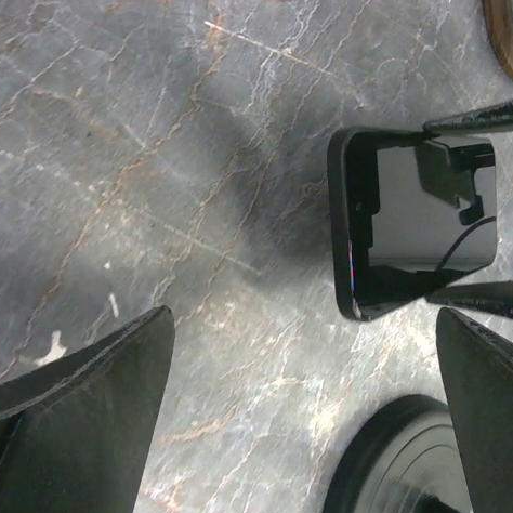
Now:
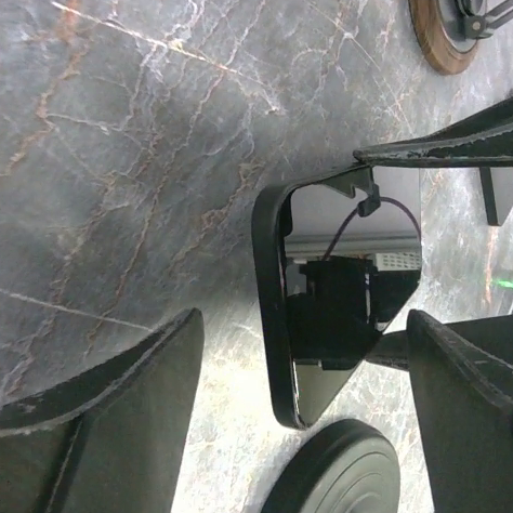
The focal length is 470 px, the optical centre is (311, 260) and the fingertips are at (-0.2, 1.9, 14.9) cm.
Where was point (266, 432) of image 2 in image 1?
[348, 385]
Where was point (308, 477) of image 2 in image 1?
[381, 438]
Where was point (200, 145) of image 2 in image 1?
[302, 130]
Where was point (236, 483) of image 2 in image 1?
[320, 424]
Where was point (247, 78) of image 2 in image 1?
[340, 79]
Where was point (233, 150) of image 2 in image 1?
[327, 136]
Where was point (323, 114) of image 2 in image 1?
[404, 112]
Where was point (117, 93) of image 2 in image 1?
[243, 86]
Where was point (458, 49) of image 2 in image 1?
out of view
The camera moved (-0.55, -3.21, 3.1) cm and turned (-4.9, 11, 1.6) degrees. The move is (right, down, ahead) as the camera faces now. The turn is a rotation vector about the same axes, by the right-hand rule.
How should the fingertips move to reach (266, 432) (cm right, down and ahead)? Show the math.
Same point in image 1: (348, 385)
Lens distortion: small
Without the rotation = (348, 385) rotated by (4.9, -11, -1.6) degrees = (260, 343)
Shift in y = 343 - 432 = -89 px
Pixels from centre = 343 - 260 = 83 px
Depth = (focal length * move down - pixels from centre * move ahead) / shift = (470 * (-3.21) - 83 * 3.1) / (-89) = (-1508.7 - 257.3) / (-89) = -1766 / (-89) = 19.8 cm
Right of the camera = (x - centre x) * depth / focal length = (266 - 311) * 19.8 / 470 = -1.9 cm
Down from the camera = (y - centre y) * depth / focal length = (432 - 260) * 19.8 / 470 = 7.2 cm
From the fingertips = (right, down, depth) - fingertips = (-1.9, 7.2, 19.8) - (-0.2, 1.9, 14.9) = (-1.7, 5.3, 4.9) cm
Between the fingers? no
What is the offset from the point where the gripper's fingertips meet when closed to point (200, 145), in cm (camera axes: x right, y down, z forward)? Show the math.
Same point in image 1: (302, 130)
Lens distortion: small
Without the rotation = (302, 130) rotated by (4.9, -11, -1.6) degrees = (204, 83)
Shift in y = 83 - 145 = -62 px
Pixels from centre = 83 - 260 = -177 px
Depth = (focal length * move down - pixels from centre * move ahead) / shift = (470 * (-3.21) - (-177) * 3.1) / (-62) = (-1508.7 - (-548.7)) / (-62) = -960 / (-62) = 15.5 cm
Right of the camera = (x - centre x) * depth / focal length = (200 - 311) * 15.5 / 470 = -3.7 cm
Down from the camera = (y - centre y) * depth / focal length = (145 - 260) * 15.5 / 470 = -3.8 cm
From the fingertips = (right, down, depth) - fingertips = (-3.7, -3.8, 15.5) - (-0.2, 1.9, 14.9) = (-3.5, -5.7, 0.6) cm
Between the fingers? no
